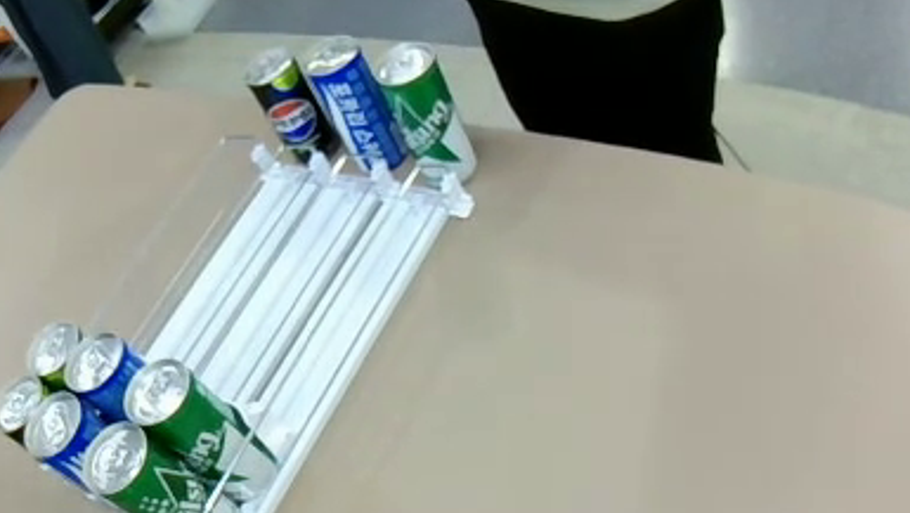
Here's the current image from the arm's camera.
If this image were shown on a transparent display and viewed from its back, is the black can at (275, 76) to the left or right of the green can at (412, 79)?
right
Working rightmost-first in the camera view, which should be grasped before the other, the black can at (275, 76) or the green can at (412, 79)?
the green can
